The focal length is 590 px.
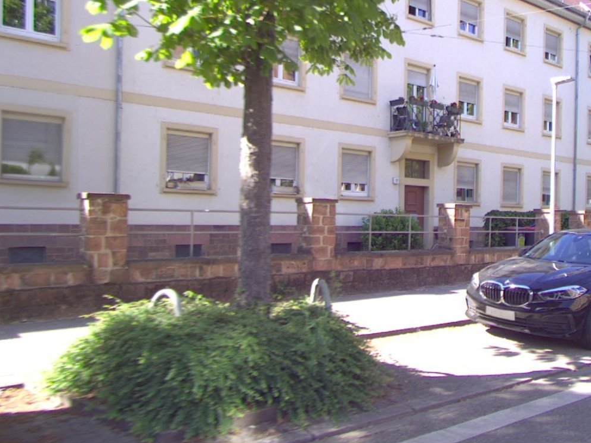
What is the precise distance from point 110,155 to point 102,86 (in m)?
1.52

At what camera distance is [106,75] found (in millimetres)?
14476

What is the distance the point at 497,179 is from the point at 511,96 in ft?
11.4

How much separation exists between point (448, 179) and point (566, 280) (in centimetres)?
1423

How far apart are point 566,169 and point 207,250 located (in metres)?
17.0

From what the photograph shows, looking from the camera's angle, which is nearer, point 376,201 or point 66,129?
point 66,129

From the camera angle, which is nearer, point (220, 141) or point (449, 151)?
point (220, 141)

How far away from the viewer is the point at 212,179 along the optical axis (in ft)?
52.2

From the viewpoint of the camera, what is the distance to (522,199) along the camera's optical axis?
23.2 metres

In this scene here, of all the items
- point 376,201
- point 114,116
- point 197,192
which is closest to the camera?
point 114,116

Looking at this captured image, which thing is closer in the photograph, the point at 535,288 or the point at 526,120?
the point at 535,288

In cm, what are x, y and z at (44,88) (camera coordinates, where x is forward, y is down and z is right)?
(1373, -279, -539)

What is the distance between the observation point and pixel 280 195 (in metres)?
17.0

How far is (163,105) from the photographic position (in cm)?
1518

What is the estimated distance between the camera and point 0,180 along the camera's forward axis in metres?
13.3

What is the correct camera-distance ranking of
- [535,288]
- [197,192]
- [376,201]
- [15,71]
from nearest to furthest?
[535,288]
[15,71]
[197,192]
[376,201]

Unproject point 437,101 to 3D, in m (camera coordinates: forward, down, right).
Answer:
(18.97, -3.78, 4.66)

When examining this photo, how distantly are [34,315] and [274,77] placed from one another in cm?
466

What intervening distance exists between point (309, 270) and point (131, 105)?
7005mm

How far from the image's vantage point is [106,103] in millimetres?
14431

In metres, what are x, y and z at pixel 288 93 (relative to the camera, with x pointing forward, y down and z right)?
(17.07, -3.53, -0.15)

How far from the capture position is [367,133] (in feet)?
61.1

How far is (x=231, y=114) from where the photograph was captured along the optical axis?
52.9 ft
